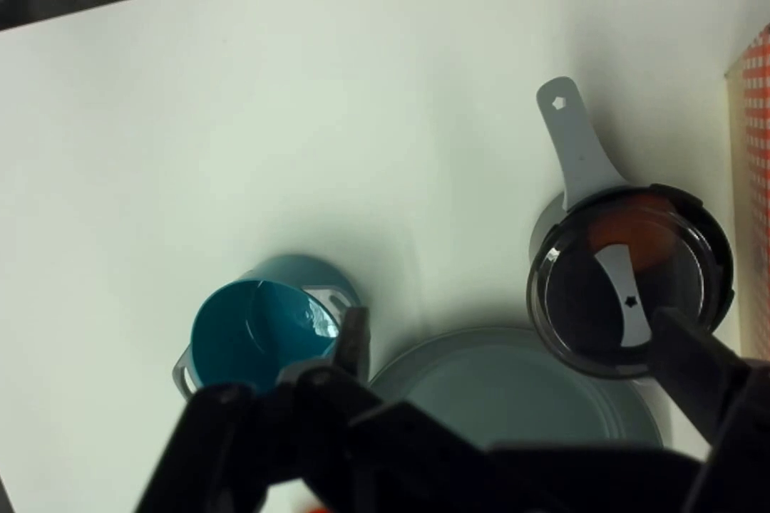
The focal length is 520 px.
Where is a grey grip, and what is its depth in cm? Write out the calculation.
Pixel: (622, 285)
Opposite edges: (609, 245), (635, 345)
Span in pixels = sqrt((635 - 609)^2 + (345 - 245)^2) = 103 px
Real span: about 6.5 cm
Distance = focal length * real span / span in pixels = 520 * 6.5 / 103 = 32.8 cm
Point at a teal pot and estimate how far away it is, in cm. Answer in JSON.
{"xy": [255, 334], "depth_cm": 44.8}
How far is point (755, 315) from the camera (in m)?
0.342
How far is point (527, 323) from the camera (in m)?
0.422
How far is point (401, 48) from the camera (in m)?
0.377
